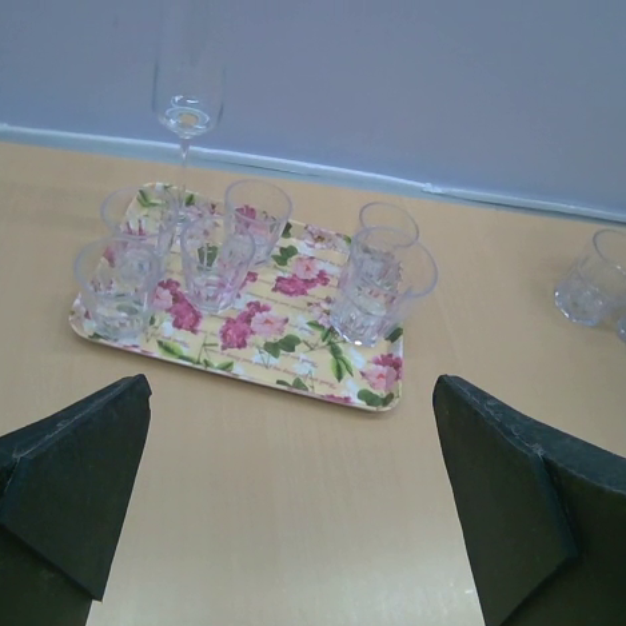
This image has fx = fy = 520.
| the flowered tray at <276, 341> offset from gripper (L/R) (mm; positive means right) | -26 |
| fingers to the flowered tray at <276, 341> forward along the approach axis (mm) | 215 |
